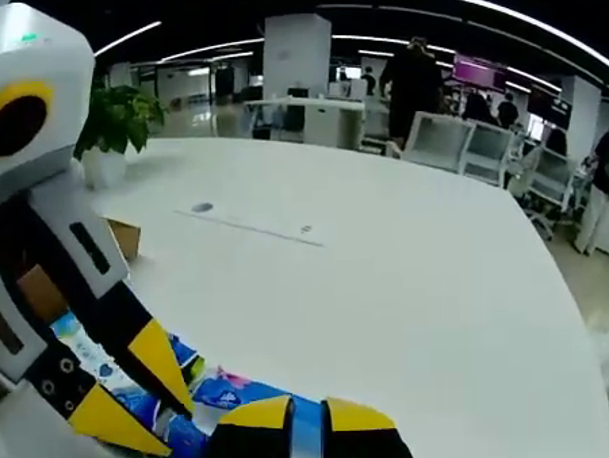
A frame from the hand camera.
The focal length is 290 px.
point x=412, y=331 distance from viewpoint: 278 mm
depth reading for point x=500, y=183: 2042 mm
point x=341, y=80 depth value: 5234 mm
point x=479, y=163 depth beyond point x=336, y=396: 1757 mm
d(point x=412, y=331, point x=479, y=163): 2229 mm
